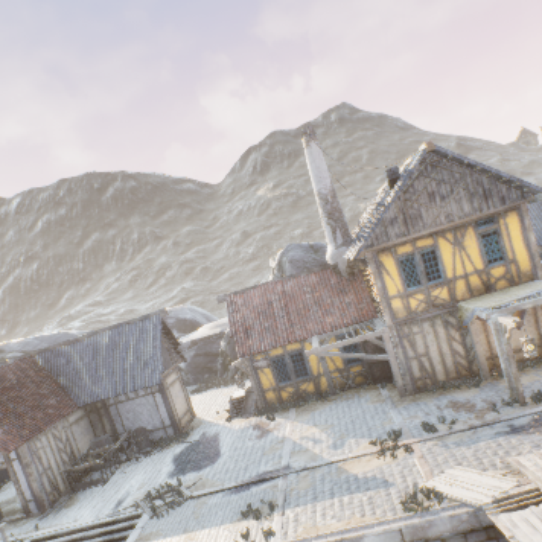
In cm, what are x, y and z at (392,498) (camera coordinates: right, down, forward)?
(307, 582, 1191)

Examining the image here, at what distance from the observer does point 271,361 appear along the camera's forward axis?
22.6 metres

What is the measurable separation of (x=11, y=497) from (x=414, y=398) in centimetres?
1865

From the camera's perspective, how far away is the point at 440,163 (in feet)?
60.6

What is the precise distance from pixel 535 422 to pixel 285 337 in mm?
10903

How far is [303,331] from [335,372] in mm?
2436

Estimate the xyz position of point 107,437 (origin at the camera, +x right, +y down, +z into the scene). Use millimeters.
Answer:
(-7745, 7951, 21980)

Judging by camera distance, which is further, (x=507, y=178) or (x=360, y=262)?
(x=360, y=262)

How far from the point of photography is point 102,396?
22.1 metres

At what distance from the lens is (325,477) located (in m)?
14.1

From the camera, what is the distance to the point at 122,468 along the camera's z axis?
67.5 feet

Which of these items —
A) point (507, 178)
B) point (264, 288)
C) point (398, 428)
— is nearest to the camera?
point (398, 428)

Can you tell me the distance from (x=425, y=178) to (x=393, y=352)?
21.6 feet

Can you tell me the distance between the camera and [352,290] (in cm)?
2303

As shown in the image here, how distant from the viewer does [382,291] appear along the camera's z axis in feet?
62.4

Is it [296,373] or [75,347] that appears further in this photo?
[75,347]

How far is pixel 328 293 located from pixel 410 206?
251 inches

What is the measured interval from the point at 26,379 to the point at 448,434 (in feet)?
61.1

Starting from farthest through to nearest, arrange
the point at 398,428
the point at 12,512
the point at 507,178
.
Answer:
1. the point at 12,512
2. the point at 507,178
3. the point at 398,428

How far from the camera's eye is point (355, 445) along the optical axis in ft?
51.9

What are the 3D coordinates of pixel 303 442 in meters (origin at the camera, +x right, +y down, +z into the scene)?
(1.20, 6.39, 17.42)

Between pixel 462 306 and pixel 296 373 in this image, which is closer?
pixel 462 306

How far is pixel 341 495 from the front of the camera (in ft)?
41.9
